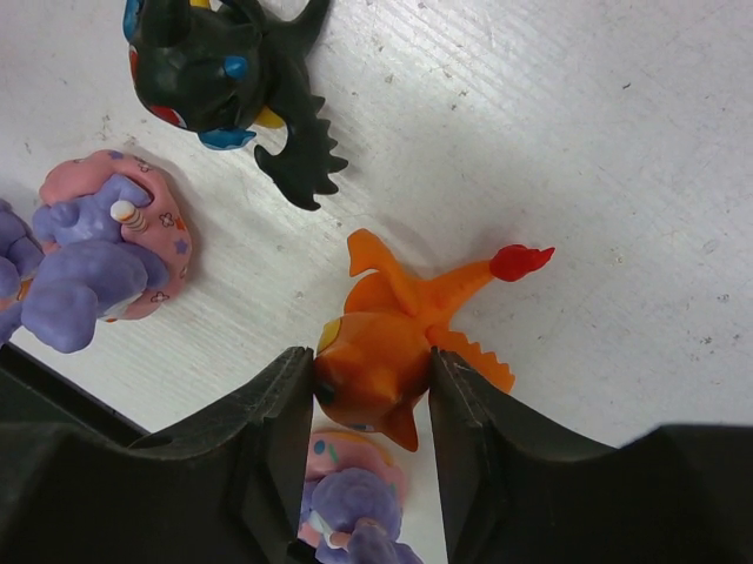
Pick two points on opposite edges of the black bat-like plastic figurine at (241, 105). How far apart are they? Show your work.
Physical size ≈ 5.2 cm
Endpoints: (144, 105), (322, 105)
Size in the image = 322 - 144 = 178 px
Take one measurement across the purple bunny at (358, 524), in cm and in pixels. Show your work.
Physical size ≈ 3.1 cm
Endpoints: (323, 539), (400, 508)
Size in the image = sqrt((400 - 323)^2 + (539 - 508)^2) = 83 px
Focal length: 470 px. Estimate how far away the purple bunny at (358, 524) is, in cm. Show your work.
Distance = focal length * physical size / size in the image = 470 * 3.1 / 83 = 17.6 cm
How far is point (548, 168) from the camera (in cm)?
16.4
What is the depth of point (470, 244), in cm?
17.6
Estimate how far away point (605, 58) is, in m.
0.151
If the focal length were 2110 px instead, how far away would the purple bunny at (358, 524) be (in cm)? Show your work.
Distance = focal length * physical size / size in the image = 2110 * 3.1 / 83 = 78.8 cm
